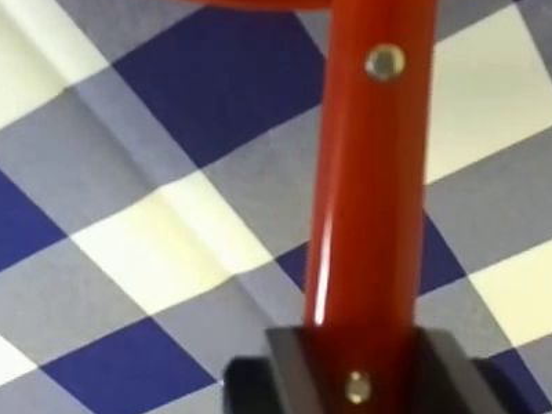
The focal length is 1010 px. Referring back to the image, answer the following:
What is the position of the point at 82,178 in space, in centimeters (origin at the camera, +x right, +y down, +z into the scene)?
(-5.3, -0.8, 27.6)

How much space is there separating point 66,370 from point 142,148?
97mm

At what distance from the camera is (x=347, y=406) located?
0.161 m

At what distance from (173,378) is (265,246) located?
2.64 inches

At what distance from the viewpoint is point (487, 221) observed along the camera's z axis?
307 millimetres

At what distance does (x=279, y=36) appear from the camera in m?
0.253

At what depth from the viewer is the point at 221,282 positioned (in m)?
0.310

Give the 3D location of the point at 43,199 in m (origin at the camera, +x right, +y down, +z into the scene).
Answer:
(-0.065, -0.002, 0.278)

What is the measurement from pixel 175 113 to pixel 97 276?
6.5 centimetres

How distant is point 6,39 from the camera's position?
243mm

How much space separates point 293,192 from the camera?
289 millimetres

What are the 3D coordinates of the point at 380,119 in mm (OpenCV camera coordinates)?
(15, -13, 156)

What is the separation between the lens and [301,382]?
0.484 feet

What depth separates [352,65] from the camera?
0.157 meters

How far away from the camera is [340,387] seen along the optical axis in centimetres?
16.1

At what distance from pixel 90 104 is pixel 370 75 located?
0.396 ft
